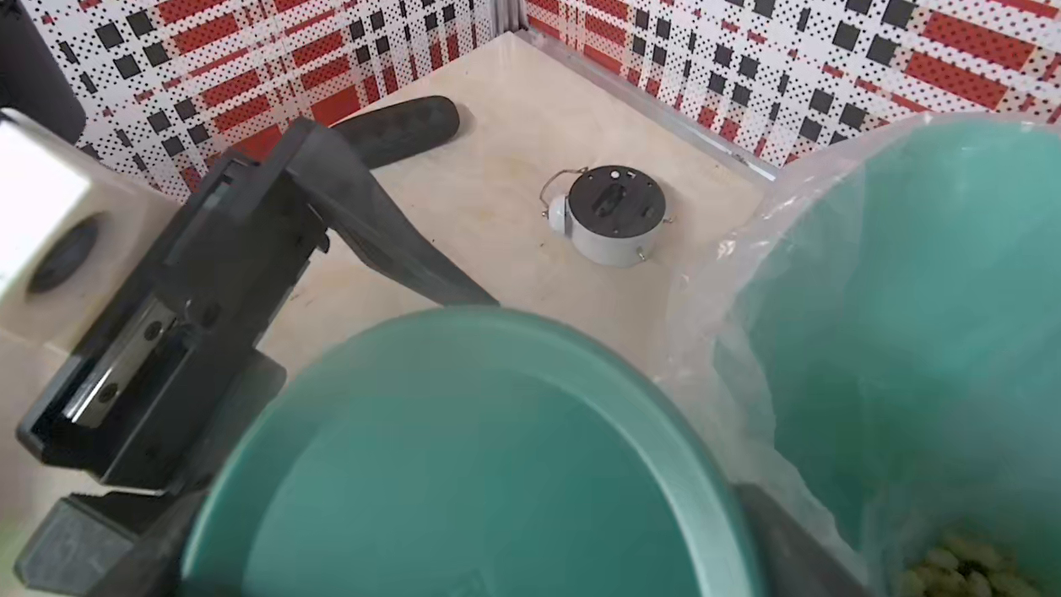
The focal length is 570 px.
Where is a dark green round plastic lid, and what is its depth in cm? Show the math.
Location: (462, 510)
Endpoints: (200, 519), (744, 519)
Size in pixels = 744 - 200 = 544 px
True size ≈ 7.8 cm
Distance = focal length · true size / size in pixels = 570 · 7.8 / 544 = 8.2 cm
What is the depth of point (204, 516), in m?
0.08
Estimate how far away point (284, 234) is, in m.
0.18
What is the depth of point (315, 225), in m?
0.19
